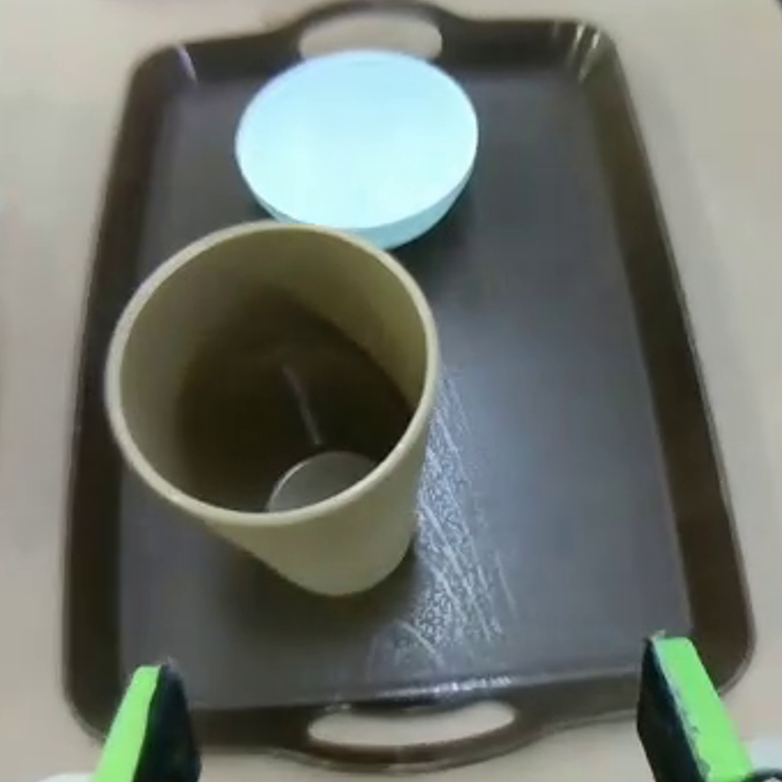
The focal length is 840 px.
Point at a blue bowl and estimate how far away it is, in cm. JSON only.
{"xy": [357, 143], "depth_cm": 37.6}
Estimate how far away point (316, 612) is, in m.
0.341
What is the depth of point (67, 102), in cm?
45.6
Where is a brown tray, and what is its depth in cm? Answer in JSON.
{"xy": [573, 523], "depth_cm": 36.4}
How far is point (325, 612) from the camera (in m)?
0.341
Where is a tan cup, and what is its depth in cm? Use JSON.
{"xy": [272, 366], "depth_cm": 28.7}
